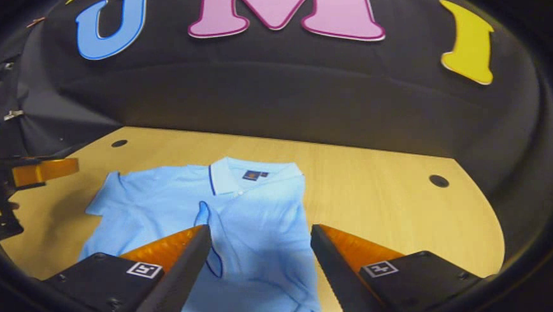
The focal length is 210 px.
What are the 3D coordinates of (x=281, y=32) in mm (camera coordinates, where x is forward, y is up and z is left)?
(304, 252, -15)

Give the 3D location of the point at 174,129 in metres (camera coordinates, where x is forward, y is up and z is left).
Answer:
(0.553, 0.088, 0.305)

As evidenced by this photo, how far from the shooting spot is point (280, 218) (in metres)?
0.287

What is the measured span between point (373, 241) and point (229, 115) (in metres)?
0.430

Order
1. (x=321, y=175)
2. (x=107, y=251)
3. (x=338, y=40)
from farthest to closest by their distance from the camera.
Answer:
1. (x=321, y=175)
2. (x=338, y=40)
3. (x=107, y=251)

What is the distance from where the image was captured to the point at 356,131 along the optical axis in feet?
1.492

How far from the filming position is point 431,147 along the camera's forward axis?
44.2 centimetres

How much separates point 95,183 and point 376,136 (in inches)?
26.77

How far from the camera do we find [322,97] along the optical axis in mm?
402

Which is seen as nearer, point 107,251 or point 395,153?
point 107,251

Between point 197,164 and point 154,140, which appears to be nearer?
point 197,164

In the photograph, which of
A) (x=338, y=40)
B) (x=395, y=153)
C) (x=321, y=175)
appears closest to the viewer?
(x=338, y=40)

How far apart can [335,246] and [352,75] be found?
0.354 metres

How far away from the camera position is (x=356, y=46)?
0.997 ft

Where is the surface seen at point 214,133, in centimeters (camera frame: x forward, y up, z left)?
(54.5, 7.2, 17.3)

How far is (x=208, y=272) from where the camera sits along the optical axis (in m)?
0.202

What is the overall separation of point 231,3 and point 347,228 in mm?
474

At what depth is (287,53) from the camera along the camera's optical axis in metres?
0.335

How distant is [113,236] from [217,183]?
0.214 m

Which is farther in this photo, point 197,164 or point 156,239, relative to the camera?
point 197,164

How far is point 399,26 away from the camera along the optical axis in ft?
0.828

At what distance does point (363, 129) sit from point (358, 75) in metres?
0.151

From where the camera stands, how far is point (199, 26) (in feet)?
0.986
